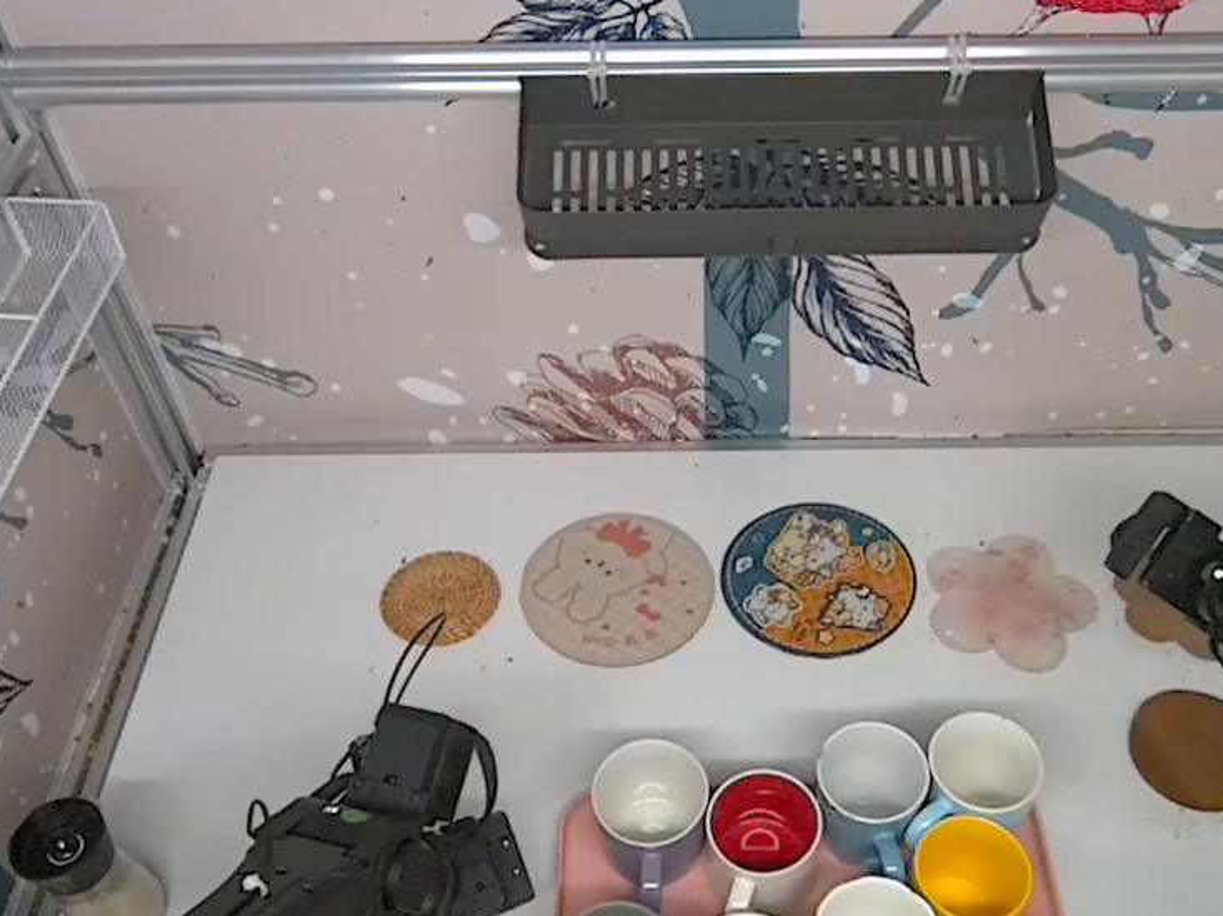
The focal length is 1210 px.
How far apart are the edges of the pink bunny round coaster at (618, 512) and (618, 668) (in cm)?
16.6
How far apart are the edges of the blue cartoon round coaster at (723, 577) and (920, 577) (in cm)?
18.2
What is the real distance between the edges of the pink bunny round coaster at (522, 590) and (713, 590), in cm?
17.7
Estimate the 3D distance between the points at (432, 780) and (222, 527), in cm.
56.9
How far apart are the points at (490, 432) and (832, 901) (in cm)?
65.7
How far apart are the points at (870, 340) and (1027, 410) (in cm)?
19.0
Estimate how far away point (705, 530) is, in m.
1.169
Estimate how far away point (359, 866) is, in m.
0.618
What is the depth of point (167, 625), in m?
1.106
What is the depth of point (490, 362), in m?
1.209
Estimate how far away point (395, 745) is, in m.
0.726
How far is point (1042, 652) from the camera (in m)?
1.075
